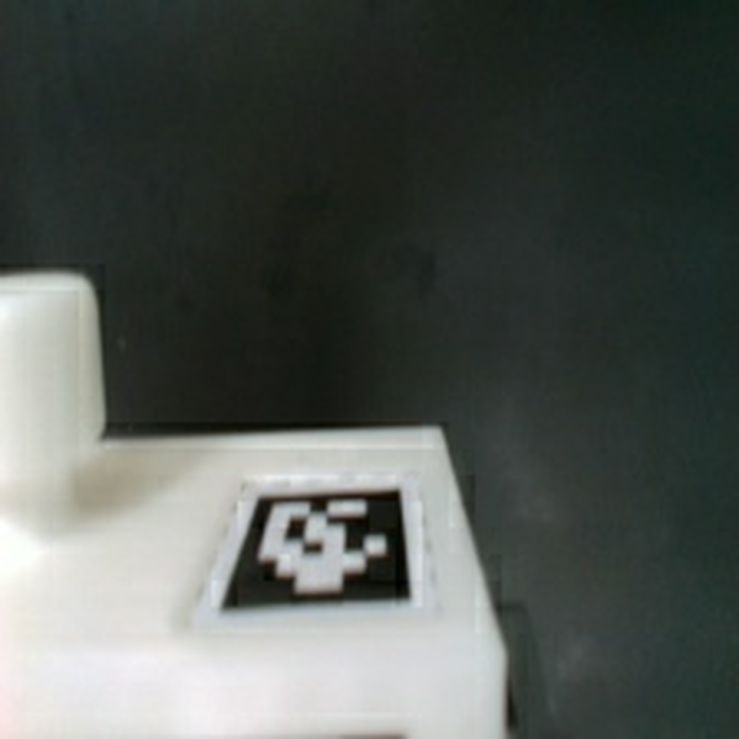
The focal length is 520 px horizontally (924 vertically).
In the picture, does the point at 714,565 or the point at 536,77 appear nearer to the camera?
the point at 536,77

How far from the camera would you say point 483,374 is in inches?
5.18

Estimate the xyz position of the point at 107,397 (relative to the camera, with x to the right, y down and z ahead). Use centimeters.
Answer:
(-6.8, 0.5, 13.3)

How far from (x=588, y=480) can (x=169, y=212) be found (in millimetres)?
112

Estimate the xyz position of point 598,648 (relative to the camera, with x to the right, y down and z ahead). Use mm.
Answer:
(62, 44, 144)

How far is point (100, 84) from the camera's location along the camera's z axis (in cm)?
12.1

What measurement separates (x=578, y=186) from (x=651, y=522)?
0.055 metres

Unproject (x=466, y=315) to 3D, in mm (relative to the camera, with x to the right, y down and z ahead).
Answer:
(23, -7, 129)

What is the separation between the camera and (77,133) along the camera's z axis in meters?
0.122

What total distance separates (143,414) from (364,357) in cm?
5.7

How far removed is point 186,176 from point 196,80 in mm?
13

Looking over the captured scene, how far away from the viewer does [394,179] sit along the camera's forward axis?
0.406ft

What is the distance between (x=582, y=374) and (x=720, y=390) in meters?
0.035

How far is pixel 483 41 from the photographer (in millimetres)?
118

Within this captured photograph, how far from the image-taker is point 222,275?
0.128 meters

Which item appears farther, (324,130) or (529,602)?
(529,602)

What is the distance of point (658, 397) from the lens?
0.132 m

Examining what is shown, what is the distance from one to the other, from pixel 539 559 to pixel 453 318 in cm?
4.5

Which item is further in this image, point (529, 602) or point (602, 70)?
point (529, 602)

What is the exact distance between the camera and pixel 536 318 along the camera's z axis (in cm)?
12.9

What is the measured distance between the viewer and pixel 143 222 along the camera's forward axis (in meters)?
0.126
